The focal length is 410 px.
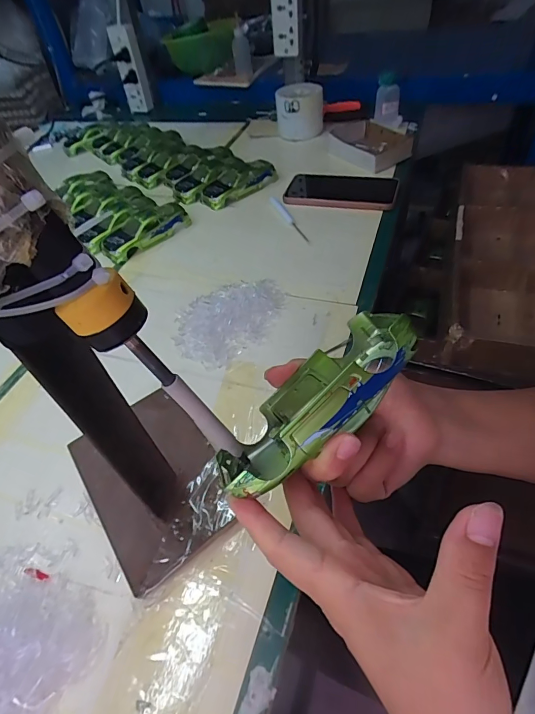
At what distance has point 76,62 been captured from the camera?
890 mm

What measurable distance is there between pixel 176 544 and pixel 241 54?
0.865 m

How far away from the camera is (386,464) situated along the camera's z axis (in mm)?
228

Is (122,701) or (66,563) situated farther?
(66,563)

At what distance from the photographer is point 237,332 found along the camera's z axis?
0.426m

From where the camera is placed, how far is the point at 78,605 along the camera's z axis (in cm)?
27.6

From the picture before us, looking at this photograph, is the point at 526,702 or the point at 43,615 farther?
the point at 526,702

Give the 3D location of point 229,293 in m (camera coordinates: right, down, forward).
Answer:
(-0.044, -0.073, 0.467)

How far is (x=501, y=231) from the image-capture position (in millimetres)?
632

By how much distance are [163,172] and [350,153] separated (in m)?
0.306

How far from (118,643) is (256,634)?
90 millimetres

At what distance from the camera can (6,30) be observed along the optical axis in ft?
3.778

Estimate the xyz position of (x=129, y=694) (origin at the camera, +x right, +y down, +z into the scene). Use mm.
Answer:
(-83, 204, 244)

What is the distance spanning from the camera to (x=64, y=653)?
0.254 m

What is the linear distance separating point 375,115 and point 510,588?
96.0 centimetres

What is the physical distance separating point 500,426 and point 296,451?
15.6cm

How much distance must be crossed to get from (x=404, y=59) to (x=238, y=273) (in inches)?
21.15

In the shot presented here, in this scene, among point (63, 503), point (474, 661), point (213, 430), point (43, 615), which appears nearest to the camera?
point (474, 661)

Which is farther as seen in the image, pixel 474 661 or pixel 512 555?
pixel 512 555

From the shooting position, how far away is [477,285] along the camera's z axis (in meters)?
0.564

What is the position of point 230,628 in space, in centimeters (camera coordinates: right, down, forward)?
(-2.4, 17.5, 26.1)

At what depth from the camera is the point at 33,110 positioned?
1.645 meters

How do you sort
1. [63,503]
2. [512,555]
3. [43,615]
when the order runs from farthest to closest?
[512,555] → [63,503] → [43,615]
